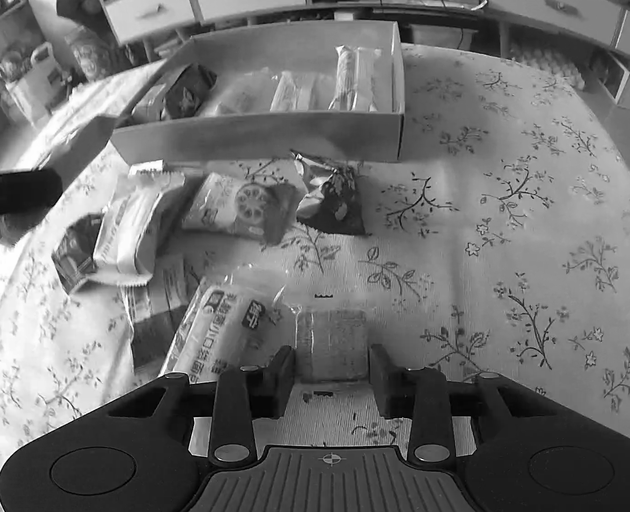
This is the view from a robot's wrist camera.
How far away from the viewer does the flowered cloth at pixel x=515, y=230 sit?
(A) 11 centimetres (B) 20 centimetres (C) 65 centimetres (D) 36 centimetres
(B)
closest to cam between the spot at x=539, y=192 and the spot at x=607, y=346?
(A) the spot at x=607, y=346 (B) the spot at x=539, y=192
(A)
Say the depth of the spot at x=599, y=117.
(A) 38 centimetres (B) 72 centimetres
(B)
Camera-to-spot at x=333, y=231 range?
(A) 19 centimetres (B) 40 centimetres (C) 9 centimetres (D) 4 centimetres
(A)
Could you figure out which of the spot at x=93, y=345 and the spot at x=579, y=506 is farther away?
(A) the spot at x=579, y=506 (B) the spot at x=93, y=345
(B)
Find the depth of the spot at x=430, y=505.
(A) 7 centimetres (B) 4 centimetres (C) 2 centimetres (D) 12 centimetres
(B)
